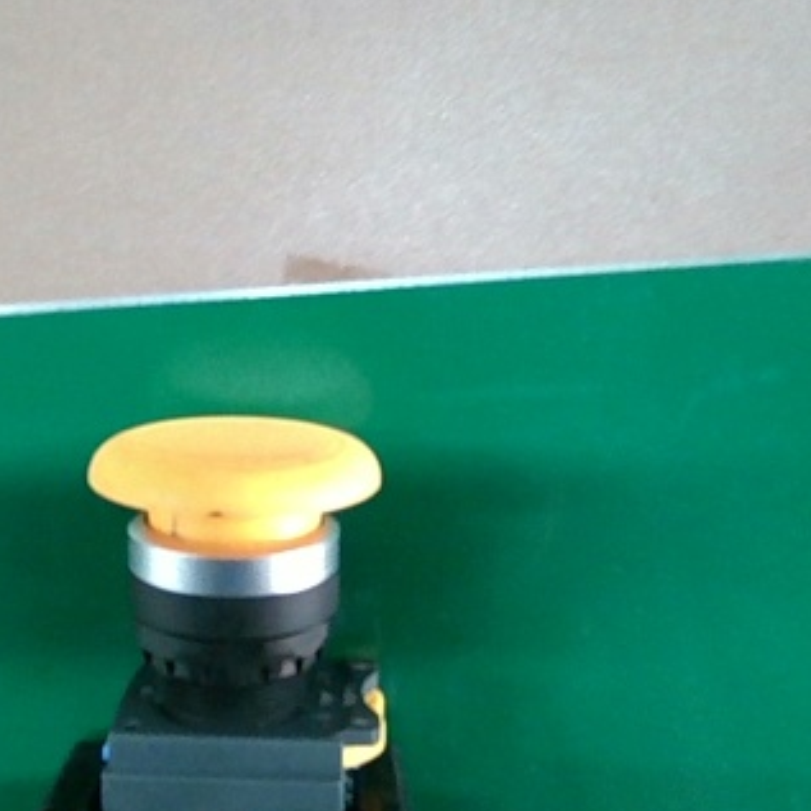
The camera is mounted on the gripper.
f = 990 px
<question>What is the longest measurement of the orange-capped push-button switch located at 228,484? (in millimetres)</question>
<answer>Roughly 39 millimetres</answer>
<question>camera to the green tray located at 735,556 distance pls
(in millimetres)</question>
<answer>Roughly 148 millimetres</answer>
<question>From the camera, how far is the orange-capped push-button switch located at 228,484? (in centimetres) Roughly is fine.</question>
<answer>Roughly 13 centimetres</answer>
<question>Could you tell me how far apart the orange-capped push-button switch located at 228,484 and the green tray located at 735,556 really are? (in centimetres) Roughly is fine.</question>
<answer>Roughly 8 centimetres</answer>
